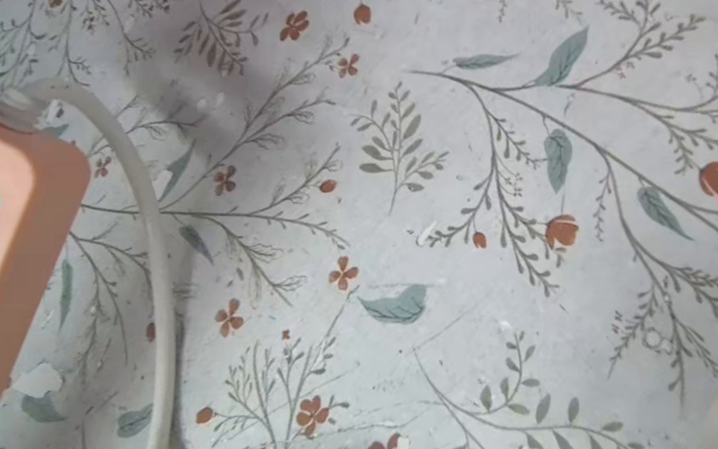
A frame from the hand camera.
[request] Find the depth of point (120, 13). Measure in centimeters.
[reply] 38.3 cm
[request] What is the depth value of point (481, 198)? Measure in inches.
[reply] 8.4 in
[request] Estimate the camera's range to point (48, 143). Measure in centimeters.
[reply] 21.0 cm
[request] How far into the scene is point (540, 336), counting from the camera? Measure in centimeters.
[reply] 18.5 cm
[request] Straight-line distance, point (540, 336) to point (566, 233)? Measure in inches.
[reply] 1.4 in
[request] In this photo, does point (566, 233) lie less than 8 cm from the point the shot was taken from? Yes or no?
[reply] no
